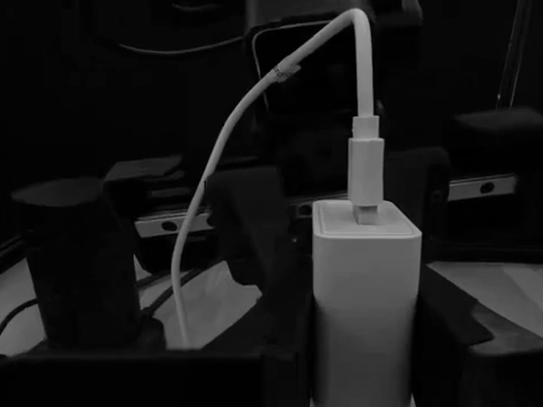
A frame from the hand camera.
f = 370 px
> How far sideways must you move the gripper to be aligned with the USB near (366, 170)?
Measured left/right from the fingertips, the USB near (366, 170) sits 0.1 centimeters right.
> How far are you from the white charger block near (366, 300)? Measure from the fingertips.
The Euclidean distance from the gripper fingertips to the white charger block near (366, 300) is 3.2 centimeters.
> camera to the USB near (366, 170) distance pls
The distance between the lens and the USB near (366, 170) is 8.3 centimeters.
